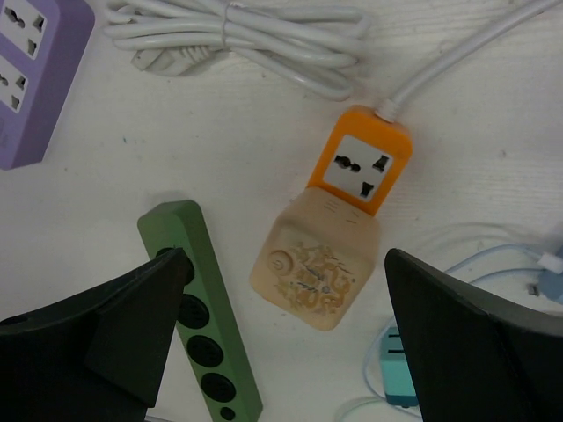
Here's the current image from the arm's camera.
- To get to the orange socket strip @ [361, 167], does the plug @ [315, 268] need to travel up or down in the frame?
= up
- Does 36 mm of forward motion undershoot the orange socket strip @ [361, 167], in terms of where the gripper's fingertips end up? Yes or no?
= yes
- To widen the gripper's gap from the orange socket strip @ [361, 167], is a move to the left or to the right needed?
= left
- Which sideways direction, as seen in the image, moves the gripper toward the plug @ [315, 268]?
= right
- Assess: does a 28 mm forward motion of the gripper leave the fingertips short of the plug @ [315, 268]? Yes or no?
= no
